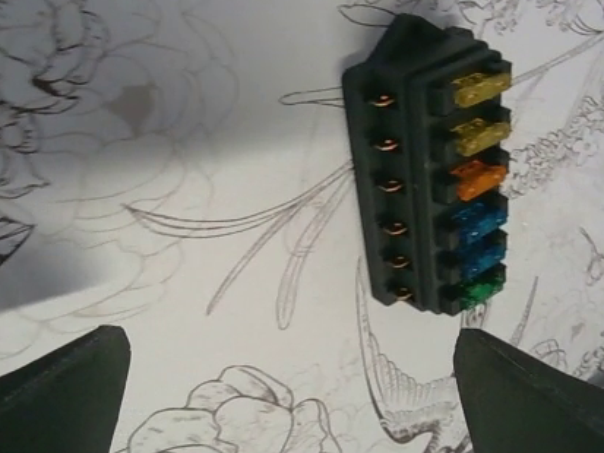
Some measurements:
more remote of the spot at column 531, row 70 and the spot at column 190, row 27: The spot at column 531, row 70.
closest to lens, the spot at column 253, row 377 or the spot at column 106, row 108: The spot at column 106, row 108.
measured depth of the spot at column 414, row 133: 18.0 centimeters.
